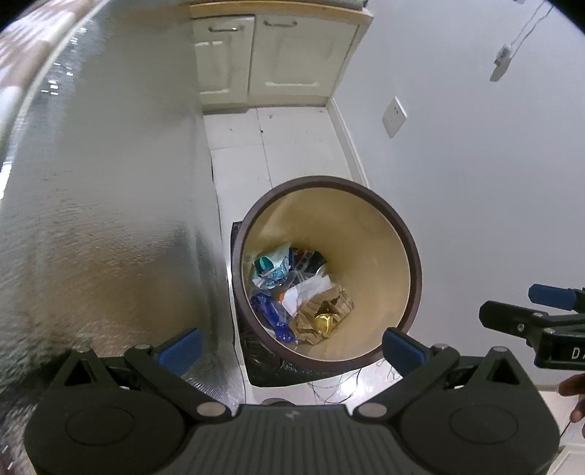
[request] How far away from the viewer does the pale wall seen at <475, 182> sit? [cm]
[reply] 46.1 cm
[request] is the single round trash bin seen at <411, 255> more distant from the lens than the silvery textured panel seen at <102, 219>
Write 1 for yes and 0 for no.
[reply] 1
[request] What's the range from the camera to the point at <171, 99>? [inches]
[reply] 12.7 in
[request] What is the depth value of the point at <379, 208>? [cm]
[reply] 36.4 cm
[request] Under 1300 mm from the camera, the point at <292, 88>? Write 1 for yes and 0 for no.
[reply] 1
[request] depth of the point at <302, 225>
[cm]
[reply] 45.9 cm
